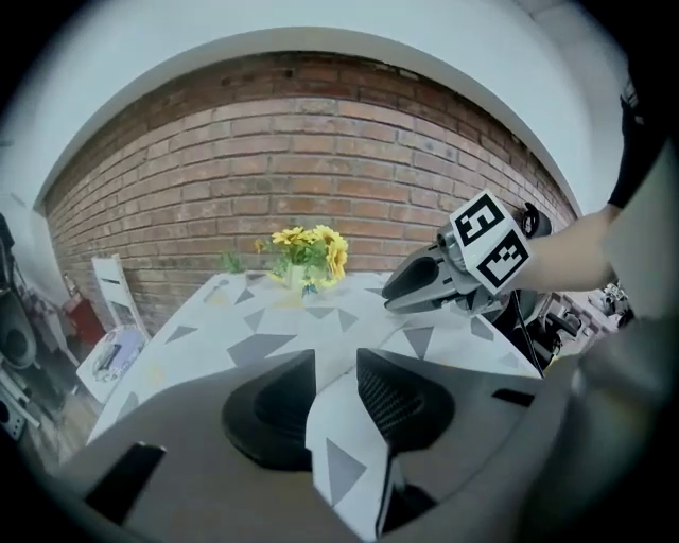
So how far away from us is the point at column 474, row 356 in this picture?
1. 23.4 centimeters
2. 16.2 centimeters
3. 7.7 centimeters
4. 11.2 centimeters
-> 1.
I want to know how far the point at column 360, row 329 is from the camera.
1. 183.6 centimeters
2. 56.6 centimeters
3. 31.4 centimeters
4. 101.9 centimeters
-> 3.
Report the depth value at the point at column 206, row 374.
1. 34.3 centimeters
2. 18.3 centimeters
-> 2.
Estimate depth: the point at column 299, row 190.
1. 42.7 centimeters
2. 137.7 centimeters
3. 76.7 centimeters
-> 1.
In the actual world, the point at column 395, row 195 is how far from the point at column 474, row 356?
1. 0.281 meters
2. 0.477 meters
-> 2.
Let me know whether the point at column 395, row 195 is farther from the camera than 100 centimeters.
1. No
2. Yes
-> 1.
